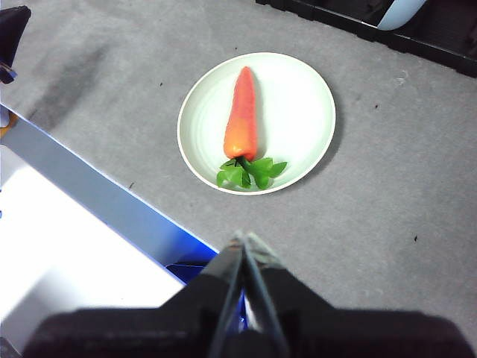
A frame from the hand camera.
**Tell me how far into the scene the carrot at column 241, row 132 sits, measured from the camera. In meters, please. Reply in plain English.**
The camera sees the carrot at column 241, row 132 at a depth of 0.393 m.

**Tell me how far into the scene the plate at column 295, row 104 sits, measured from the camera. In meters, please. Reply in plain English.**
The camera sees the plate at column 295, row 104 at a depth of 0.433 m.

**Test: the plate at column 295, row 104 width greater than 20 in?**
No.

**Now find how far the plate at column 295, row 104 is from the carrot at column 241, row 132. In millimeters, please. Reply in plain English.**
The segment joining the carrot at column 241, row 132 and the plate at column 295, row 104 has a length of 91 mm.

